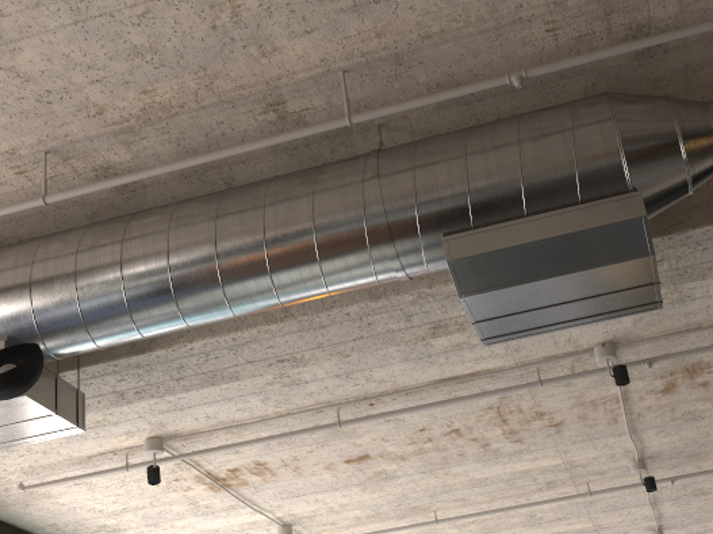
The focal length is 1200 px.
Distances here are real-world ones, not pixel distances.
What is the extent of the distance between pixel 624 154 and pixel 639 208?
181 millimetres

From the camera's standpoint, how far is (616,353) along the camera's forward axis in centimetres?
646

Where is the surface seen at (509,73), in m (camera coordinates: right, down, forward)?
(0.50, -0.63, 3.90)

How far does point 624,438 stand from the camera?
7.87 m

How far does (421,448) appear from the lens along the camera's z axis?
7.55 metres

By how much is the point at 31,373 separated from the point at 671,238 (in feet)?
8.42

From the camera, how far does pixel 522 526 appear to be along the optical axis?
971cm

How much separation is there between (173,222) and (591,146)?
4.82 ft

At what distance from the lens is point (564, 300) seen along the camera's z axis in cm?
421

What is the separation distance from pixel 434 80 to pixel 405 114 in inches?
8.7

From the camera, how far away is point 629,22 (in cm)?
405

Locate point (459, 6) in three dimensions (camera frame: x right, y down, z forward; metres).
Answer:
(0.33, -0.84, 3.86)

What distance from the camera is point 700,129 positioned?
155 inches

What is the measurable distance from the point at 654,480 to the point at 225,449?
3.14 m

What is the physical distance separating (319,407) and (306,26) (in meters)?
3.18

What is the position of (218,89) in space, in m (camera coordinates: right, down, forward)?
(-0.48, -0.61, 4.11)

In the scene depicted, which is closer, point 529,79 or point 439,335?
point 529,79

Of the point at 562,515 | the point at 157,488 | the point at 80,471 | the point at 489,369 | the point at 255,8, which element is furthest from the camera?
the point at 562,515

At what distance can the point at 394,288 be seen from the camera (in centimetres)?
468

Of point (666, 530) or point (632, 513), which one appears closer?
point (632, 513)

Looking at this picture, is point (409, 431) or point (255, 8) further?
point (409, 431)

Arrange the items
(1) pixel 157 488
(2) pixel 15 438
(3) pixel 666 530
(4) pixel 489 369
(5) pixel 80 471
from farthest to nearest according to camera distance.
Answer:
(3) pixel 666 530 > (1) pixel 157 488 > (5) pixel 80 471 > (4) pixel 489 369 > (2) pixel 15 438

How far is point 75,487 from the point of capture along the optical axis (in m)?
7.46
